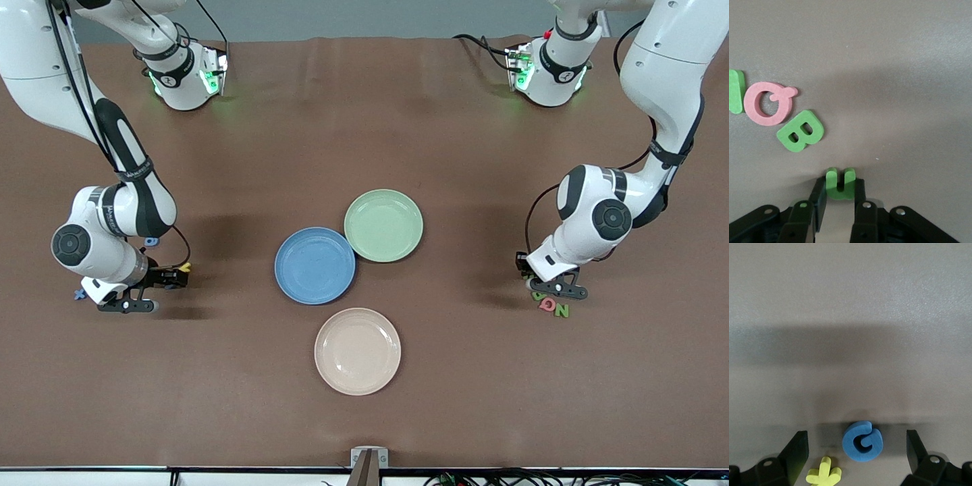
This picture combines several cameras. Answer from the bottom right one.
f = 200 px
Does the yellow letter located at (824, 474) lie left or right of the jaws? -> Left.
